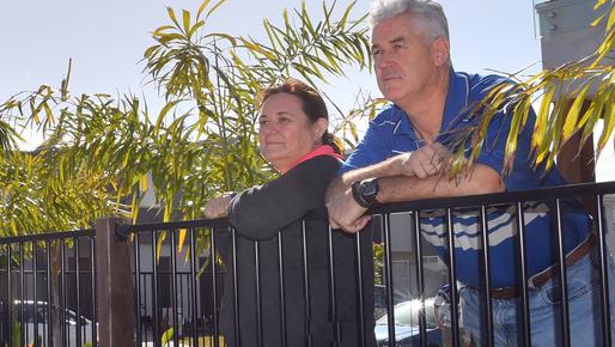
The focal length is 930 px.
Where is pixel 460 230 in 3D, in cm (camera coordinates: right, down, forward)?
(41, 15, 253)

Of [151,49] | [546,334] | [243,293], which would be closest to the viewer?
[546,334]

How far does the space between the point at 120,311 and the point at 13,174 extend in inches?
247

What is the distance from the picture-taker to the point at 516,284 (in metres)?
2.51

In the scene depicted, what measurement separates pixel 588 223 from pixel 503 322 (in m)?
0.37

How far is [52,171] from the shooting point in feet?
24.3

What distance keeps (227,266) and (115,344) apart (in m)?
0.68

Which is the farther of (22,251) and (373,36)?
(22,251)

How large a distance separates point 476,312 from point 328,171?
636 mm

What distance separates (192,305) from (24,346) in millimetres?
1347

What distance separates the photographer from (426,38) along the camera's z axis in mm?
2752

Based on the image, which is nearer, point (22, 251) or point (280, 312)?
point (280, 312)

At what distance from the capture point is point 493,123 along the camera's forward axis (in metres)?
2.42

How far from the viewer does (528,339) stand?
216cm

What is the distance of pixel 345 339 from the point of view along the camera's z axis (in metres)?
2.78

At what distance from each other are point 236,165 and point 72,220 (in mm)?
3124

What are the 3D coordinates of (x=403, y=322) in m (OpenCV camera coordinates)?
(1.34, 2.08, 12.99)

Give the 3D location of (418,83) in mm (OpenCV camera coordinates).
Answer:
(319, -261, 2677)

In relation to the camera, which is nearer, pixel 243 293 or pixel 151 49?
pixel 243 293

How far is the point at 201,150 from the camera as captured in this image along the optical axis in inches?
246

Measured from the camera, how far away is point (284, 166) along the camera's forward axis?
319 cm

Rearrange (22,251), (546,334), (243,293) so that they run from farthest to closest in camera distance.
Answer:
(22,251)
(243,293)
(546,334)

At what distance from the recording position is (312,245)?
112 inches
